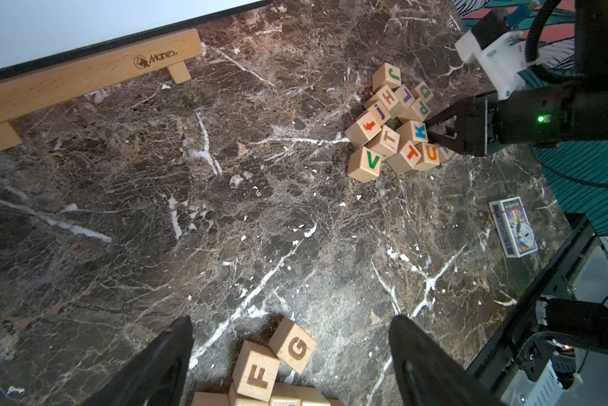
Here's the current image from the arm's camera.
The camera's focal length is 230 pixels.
### The light-wood letter block at (364,165) sideways from the fingers: how far? Use a full sentence.
The TCP must translate sideways to align with the light-wood letter block at (364,165), by 9.5 cm right.

### What's the left-right separation from the fingertips to the wooden stand at (35,97)? Use a full sentence.
Seen from the wrist camera, the wooden stand at (35,97) is offset from the fingertips by 18.0 cm left.

### Give the along-axis distance from the fingertip plane to the light-wood letter block at (364,165). Use a full sentence.
Ignoring sideways offset, the light-wood letter block at (364,165) is ahead of the fingertips along the gripper's pointing direction by 20.6 cm.

### What move in the plane normal to the approach direction makes the tool tip face the whiteboard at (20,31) head-on? Use a full sentence.
To face the whiteboard head-on, the hand should translate 18.1 cm left and 11.2 cm up.

